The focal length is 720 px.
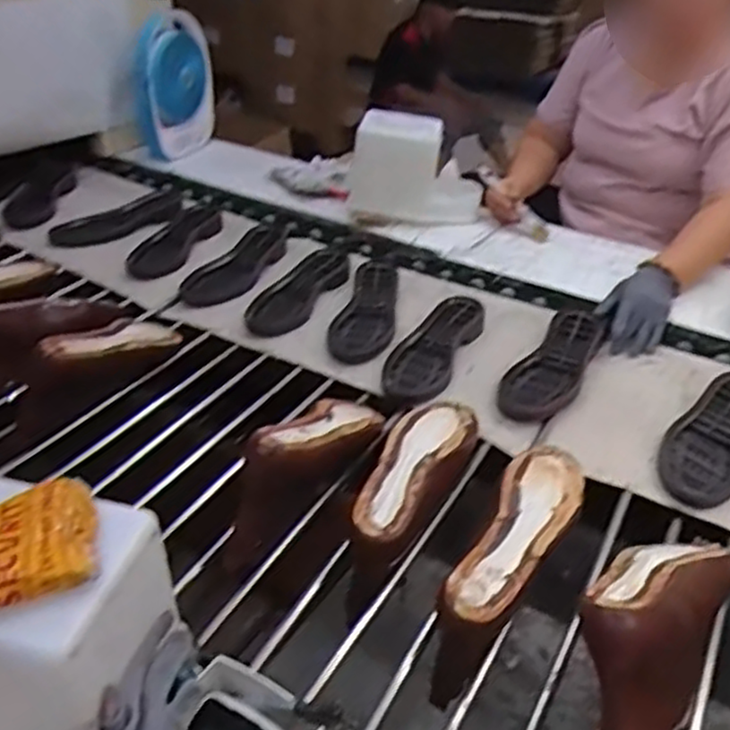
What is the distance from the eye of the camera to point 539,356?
1.05 m

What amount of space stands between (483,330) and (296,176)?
2.426ft

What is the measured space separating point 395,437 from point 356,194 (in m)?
0.73

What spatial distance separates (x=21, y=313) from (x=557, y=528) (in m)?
0.74

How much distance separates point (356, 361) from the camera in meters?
1.07

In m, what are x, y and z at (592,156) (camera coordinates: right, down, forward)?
(0.475, -0.436, 1.493)

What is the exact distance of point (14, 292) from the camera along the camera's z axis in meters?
1.09

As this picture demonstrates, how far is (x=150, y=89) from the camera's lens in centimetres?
173.2

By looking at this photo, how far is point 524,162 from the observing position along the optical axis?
1518mm

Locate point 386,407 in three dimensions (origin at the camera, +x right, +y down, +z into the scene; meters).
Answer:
(0.029, 0.058, 0.982)

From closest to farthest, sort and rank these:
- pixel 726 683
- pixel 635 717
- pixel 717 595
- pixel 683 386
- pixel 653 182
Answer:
pixel 635 717, pixel 717 595, pixel 726 683, pixel 683 386, pixel 653 182

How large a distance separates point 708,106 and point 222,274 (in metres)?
0.91

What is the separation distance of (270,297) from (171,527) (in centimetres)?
51.7

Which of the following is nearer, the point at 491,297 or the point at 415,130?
the point at 491,297

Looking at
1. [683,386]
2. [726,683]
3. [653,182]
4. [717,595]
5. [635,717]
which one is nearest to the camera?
[635,717]

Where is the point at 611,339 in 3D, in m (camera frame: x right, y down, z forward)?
(0.374, -0.040, 1.088)

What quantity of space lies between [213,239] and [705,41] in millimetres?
1048

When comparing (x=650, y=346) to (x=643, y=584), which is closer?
(x=643, y=584)

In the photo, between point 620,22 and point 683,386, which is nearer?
point 683,386

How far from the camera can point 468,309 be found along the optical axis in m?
1.12

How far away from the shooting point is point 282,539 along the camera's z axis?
2.503 ft

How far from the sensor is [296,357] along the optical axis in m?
1.06
